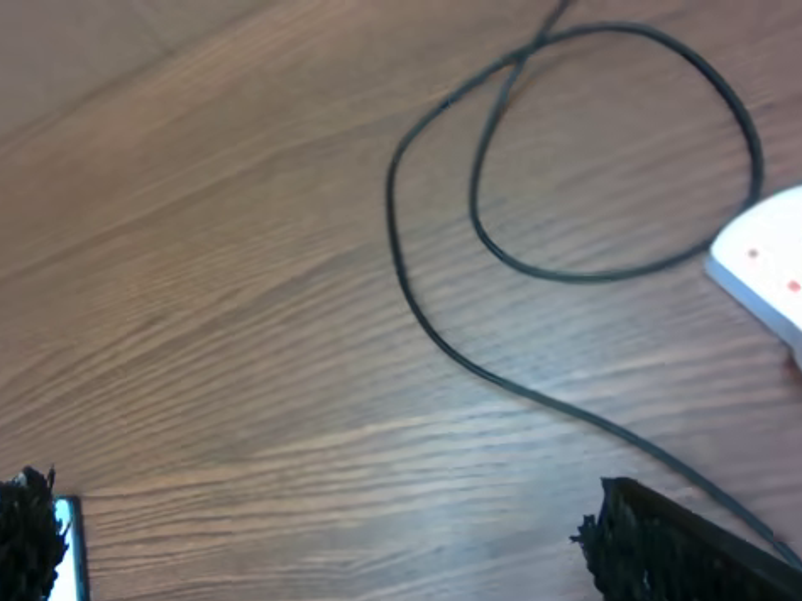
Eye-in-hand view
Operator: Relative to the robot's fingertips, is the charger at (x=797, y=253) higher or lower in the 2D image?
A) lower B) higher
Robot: B)
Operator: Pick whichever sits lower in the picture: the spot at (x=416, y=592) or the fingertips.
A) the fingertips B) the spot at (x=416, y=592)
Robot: B)
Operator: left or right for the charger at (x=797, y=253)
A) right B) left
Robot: A)
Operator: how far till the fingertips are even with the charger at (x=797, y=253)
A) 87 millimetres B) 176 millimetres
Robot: B)
